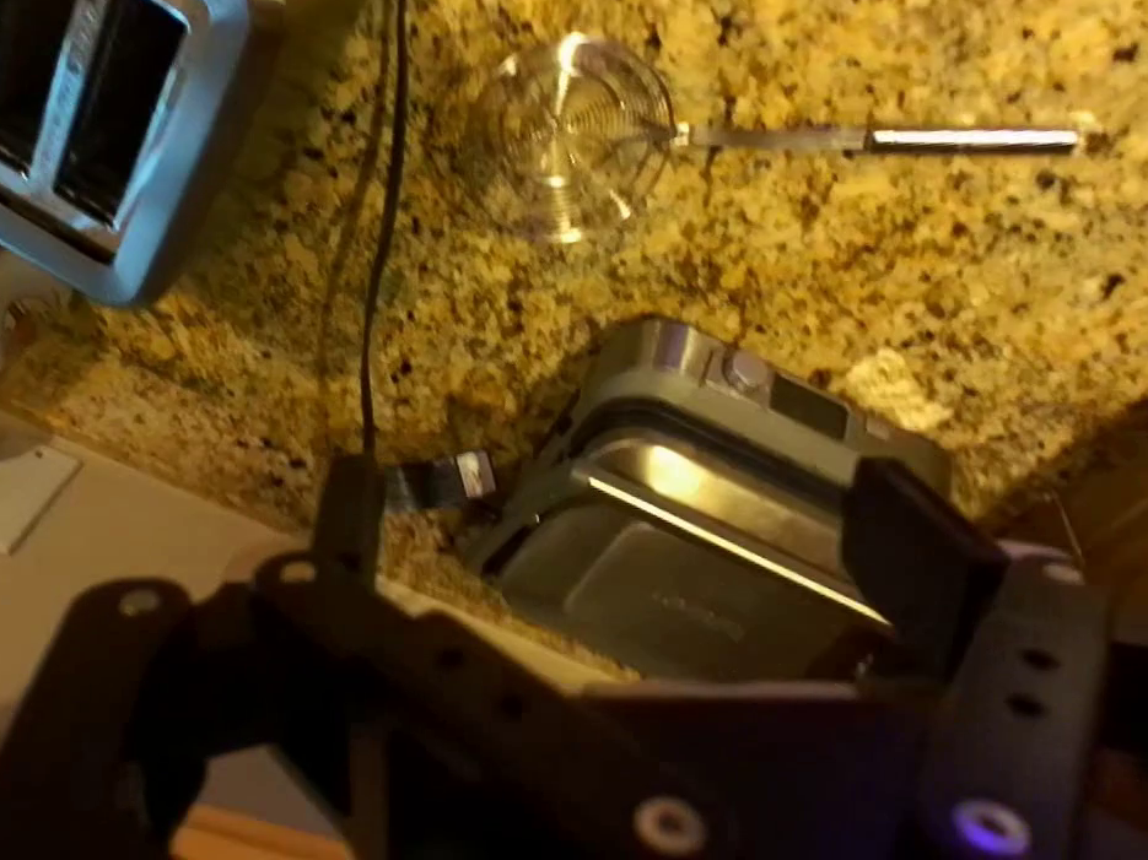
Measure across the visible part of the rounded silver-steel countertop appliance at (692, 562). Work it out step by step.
Physical size ≈ 27.0 cm
Opposite edges: (639, 670), (786, 375)
Size in the image = √((786 - 639)² + (670 - 375)²) = 330 px
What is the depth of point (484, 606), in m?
0.857
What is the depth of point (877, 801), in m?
0.081
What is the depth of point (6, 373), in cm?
83.2
